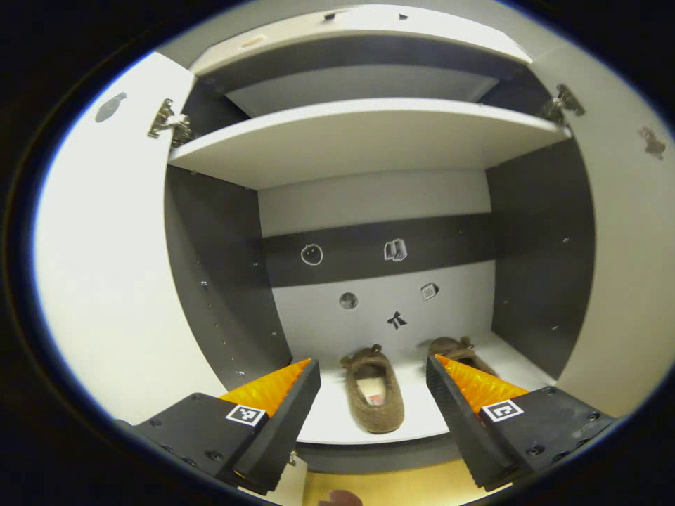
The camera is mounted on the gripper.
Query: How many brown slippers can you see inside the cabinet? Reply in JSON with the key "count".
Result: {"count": 2}
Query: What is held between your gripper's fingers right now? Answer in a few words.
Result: Nothing, the gripper is open
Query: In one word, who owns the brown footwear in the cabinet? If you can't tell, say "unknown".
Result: Unknown
Query: Are the camera and point (233,110) separated by more than 6.3in?
Result: yes
